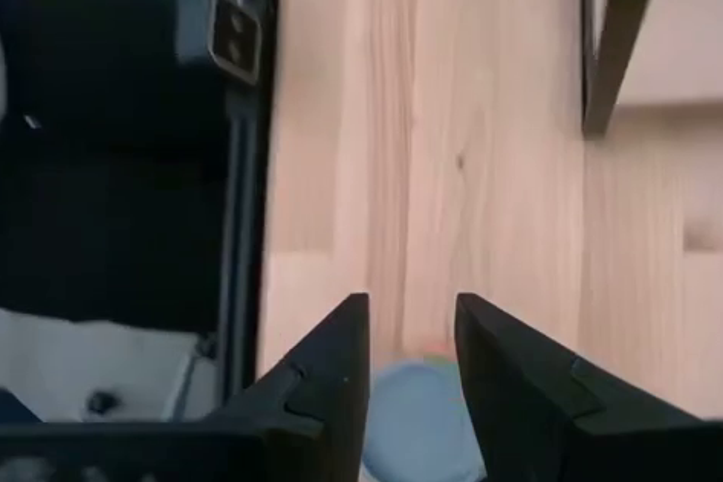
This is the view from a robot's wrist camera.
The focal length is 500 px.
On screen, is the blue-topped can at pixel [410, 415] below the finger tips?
Yes.
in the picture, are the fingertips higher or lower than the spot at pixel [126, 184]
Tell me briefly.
In the picture, the fingertips appear lower than the spot at pixel [126, 184].
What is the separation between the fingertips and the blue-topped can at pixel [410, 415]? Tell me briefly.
Measured at the fingertips, my distance to the blue-topped can at pixel [410, 415] is 12.5 centimeters.
